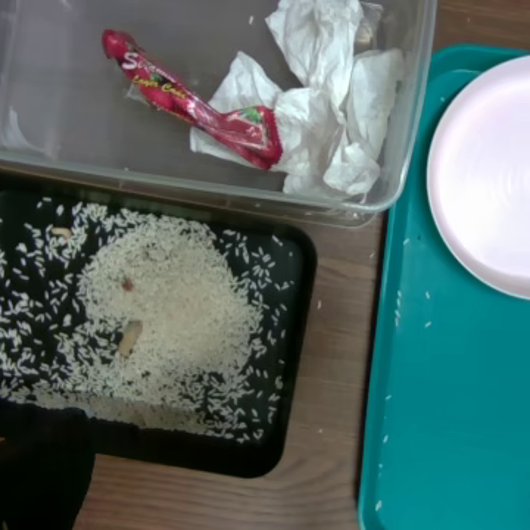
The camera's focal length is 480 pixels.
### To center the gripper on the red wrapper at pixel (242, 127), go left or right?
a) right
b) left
b)

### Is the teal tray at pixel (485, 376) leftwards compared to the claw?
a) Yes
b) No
b)

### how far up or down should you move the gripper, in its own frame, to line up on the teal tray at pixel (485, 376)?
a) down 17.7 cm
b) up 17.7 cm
a)

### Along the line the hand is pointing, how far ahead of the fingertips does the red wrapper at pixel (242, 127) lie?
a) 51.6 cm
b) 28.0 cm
b)

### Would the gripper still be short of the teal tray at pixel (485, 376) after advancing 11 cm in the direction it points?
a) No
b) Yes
b)

